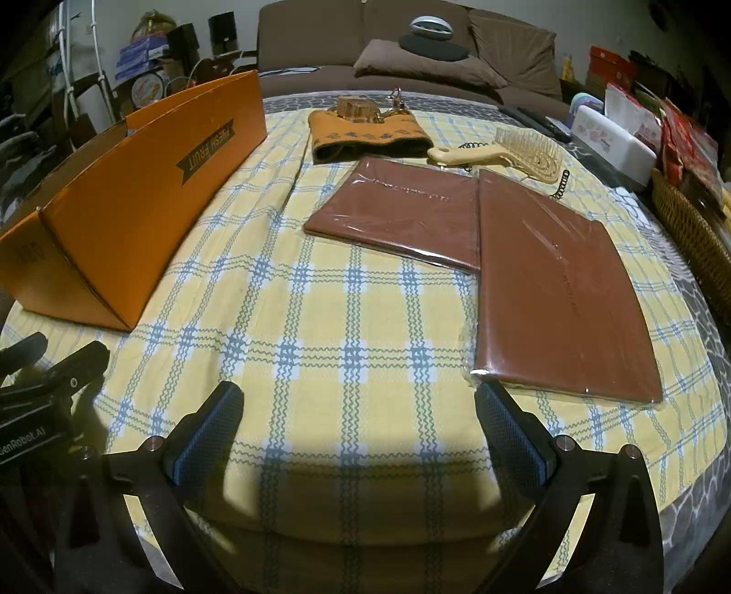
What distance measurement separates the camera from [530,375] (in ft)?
0.350

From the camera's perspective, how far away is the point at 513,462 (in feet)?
0.222

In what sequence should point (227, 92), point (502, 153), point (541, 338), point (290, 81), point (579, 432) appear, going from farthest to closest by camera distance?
point (290, 81) > point (502, 153) > point (227, 92) > point (541, 338) > point (579, 432)

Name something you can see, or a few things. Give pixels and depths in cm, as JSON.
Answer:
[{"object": "orange box", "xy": [137, 220], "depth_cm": 11.8}]

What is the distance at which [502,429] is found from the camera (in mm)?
79

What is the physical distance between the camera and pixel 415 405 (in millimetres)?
106

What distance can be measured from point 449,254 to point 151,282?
18.2 cm

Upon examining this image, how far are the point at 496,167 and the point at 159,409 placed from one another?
0.335 m

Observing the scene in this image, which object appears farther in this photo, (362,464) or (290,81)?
(290,81)

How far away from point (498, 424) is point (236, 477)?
0.098 meters

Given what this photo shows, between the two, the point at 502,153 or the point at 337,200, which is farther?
the point at 502,153

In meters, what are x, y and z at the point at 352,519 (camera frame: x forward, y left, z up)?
(0.078, 0.002, -0.076)

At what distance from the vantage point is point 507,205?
0.587 ft

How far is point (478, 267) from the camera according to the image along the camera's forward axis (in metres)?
0.148

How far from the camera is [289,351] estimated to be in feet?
0.402

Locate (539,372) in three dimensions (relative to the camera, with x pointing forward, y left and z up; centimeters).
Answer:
(10.7, -8.3, -3.2)

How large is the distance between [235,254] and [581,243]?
246mm

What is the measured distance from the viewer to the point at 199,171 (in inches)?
6.80
